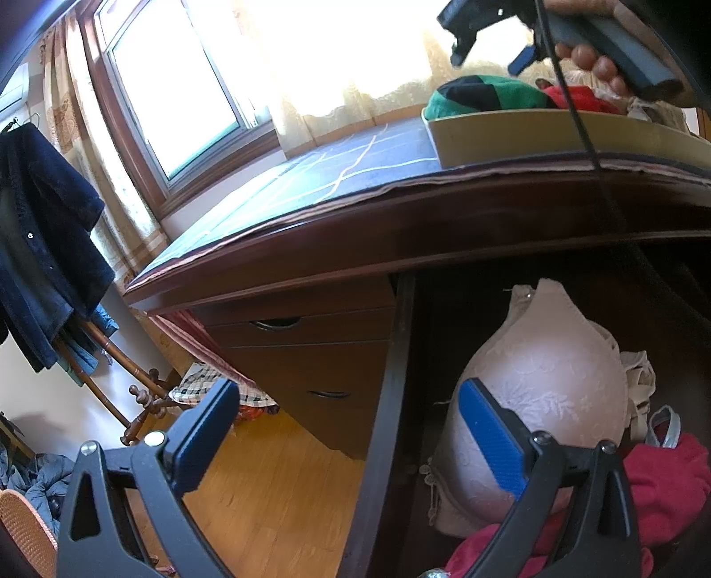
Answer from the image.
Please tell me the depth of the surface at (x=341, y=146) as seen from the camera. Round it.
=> ~0.42 metres.
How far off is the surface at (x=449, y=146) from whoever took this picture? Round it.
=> ~0.13 metres.
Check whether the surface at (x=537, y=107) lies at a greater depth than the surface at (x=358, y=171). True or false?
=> False.
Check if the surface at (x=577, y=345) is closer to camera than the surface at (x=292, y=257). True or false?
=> True.
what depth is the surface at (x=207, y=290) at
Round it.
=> ~0.24 metres.
